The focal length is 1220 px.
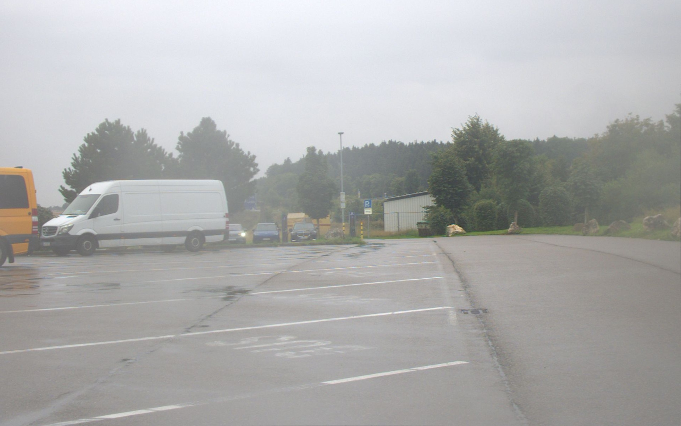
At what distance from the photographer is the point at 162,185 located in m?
42.6

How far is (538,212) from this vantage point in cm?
7192

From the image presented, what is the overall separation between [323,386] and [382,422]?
5.04 feet

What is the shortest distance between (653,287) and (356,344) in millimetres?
6705

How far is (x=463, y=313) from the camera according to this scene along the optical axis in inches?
585

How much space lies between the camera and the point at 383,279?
20.1 m

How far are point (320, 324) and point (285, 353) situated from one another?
2.63m

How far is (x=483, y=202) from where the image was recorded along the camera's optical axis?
7775 centimetres

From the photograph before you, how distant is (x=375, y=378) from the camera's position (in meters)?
9.42

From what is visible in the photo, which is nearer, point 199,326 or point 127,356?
point 127,356

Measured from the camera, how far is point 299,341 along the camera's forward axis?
478 inches

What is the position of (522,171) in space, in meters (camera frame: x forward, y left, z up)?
(70.62, -10.73, 2.15)

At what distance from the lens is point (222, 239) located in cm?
4398

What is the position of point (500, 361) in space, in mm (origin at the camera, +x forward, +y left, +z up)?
(10437, -1397, -1304)

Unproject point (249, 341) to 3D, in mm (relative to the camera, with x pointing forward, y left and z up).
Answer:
(12240, 889, -1330)

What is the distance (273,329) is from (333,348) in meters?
1.86

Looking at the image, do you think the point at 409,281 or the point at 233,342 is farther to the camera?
the point at 409,281

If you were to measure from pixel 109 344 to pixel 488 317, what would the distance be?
14.9 ft

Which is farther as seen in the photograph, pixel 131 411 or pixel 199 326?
pixel 199 326

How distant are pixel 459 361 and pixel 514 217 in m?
67.9

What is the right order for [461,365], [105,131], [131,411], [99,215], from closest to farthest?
[131,411]
[461,365]
[99,215]
[105,131]

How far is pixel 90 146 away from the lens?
48.2 m

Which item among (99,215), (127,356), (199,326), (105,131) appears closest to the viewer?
(127,356)
